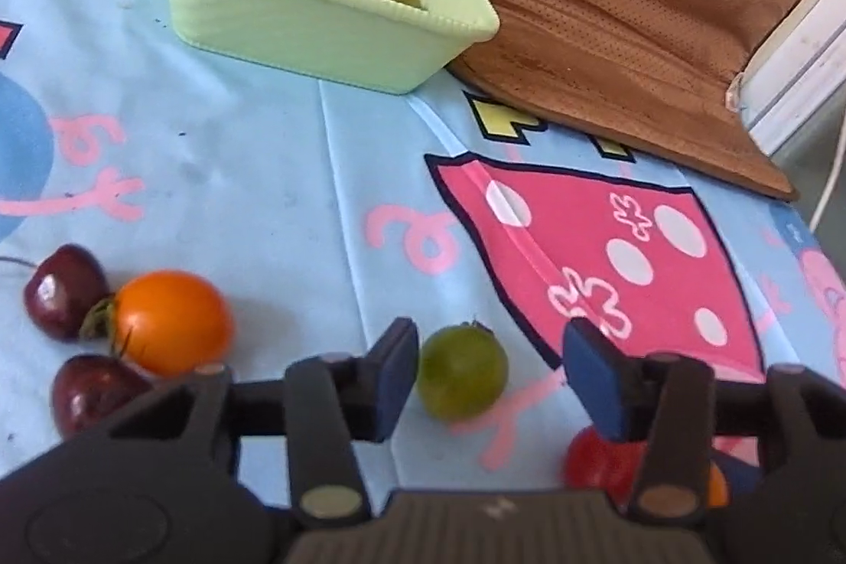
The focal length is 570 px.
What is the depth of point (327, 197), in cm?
20.8
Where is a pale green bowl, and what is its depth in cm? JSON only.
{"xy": [325, 33], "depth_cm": 23.0}
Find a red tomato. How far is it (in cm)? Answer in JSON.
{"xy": [597, 461], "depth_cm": 16.3}
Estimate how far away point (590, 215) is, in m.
0.29
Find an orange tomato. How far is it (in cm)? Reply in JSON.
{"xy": [172, 324], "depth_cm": 12.2}
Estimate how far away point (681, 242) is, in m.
0.32
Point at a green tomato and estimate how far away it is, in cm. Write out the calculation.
Position in the image: (464, 371)
Edges: (451, 326), (472, 420)
Size in pixels = sqrt((472 - 451)^2 + (420 - 326)^2) = 96 px
True size ≈ 2.9 cm
Depth = focal length * true size / size in pixels = 570 * 2.9 / 96 = 17.2 cm
